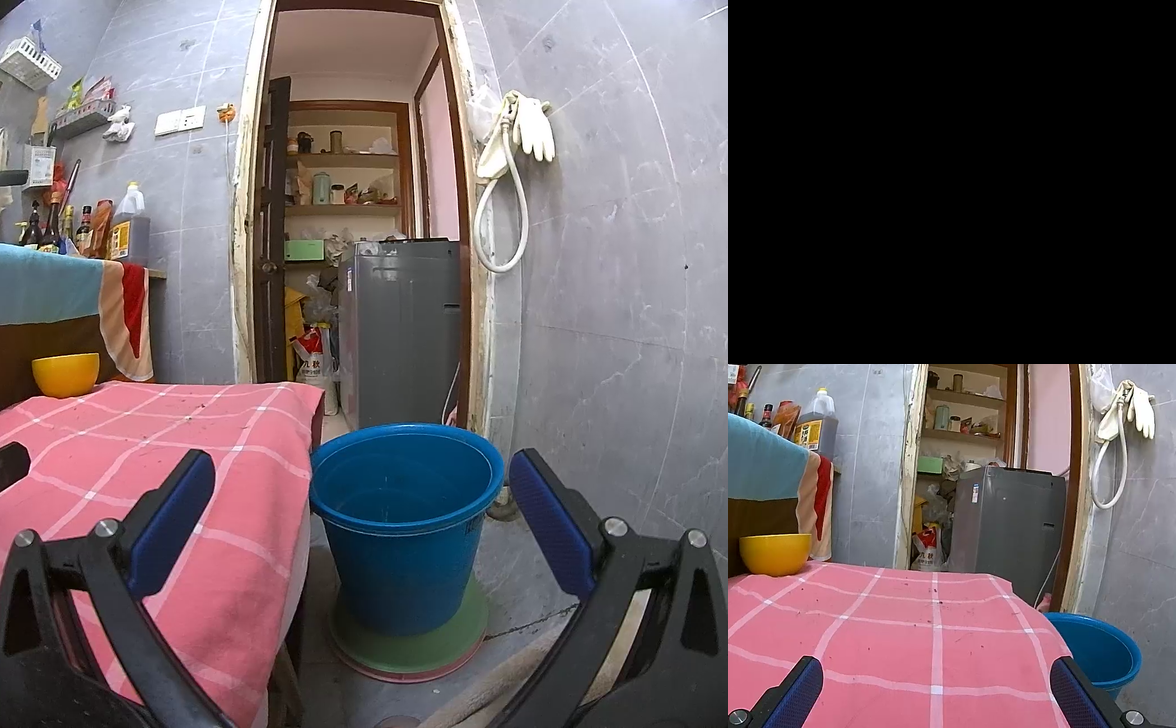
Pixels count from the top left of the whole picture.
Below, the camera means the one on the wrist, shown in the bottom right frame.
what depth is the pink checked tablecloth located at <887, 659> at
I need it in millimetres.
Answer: 210 millimetres.
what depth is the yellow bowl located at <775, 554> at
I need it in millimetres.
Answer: 350 millimetres.
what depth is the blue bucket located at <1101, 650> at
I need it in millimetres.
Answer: 500 millimetres.
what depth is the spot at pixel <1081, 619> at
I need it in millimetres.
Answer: 547 millimetres.
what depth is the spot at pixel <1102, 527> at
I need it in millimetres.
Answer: 999 millimetres.
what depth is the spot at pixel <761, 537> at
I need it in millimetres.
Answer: 334 millimetres.
